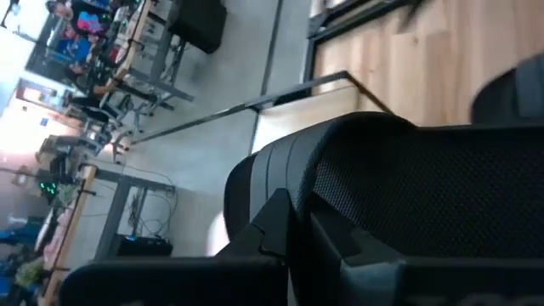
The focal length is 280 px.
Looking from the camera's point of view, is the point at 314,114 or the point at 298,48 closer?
the point at 314,114

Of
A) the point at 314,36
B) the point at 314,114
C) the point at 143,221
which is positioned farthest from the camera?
the point at 143,221

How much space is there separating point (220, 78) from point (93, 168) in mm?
1548

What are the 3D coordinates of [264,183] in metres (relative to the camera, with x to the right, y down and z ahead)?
(-0.004, 0.013, 0.125)

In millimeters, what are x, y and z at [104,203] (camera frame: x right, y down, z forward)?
(-1695, 480, 2727)

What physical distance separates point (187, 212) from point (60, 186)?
1.263 m

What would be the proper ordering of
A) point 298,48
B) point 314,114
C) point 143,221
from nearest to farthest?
point 314,114 < point 298,48 < point 143,221

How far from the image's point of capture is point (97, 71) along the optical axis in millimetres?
3280

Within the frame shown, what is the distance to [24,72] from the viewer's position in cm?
362.7

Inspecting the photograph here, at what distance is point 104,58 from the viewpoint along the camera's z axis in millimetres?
3189

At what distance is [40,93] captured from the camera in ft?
12.197

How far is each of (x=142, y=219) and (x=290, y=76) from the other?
2.259 metres

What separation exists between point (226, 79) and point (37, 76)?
9.234 ft

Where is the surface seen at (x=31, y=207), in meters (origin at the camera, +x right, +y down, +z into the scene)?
(-2.928, 0.633, 3.292)

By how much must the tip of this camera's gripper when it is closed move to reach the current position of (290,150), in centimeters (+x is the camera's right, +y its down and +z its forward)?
(-0.3, -2.1, 0.4)

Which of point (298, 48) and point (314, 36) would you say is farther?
point (298, 48)

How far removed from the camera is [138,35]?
3023 millimetres

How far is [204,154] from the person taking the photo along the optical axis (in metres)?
2.832

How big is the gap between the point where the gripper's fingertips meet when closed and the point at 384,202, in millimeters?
47

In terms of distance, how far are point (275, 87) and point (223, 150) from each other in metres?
0.777

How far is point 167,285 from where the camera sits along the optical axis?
35 millimetres

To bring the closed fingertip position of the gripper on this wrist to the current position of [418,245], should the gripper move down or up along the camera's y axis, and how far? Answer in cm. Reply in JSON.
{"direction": "down", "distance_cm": 2.1}

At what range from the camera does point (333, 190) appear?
133 millimetres

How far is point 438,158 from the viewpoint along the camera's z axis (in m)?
0.122

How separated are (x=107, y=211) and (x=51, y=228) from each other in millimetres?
463

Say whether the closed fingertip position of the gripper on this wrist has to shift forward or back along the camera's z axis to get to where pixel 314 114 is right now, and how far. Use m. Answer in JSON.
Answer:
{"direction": "forward", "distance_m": 0.288}

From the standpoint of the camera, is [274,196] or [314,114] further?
[314,114]
